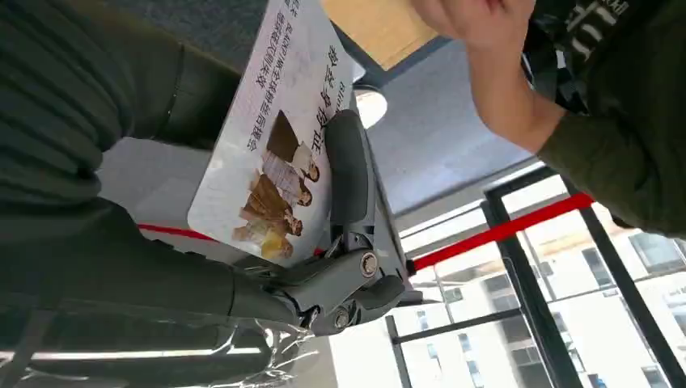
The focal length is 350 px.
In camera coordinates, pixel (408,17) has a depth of 44.2 centimeters.
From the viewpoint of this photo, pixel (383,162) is 214.7 centimeters away.
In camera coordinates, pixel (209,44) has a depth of 114.2 centimeters.
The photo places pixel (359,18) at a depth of 42.8 centimeters.
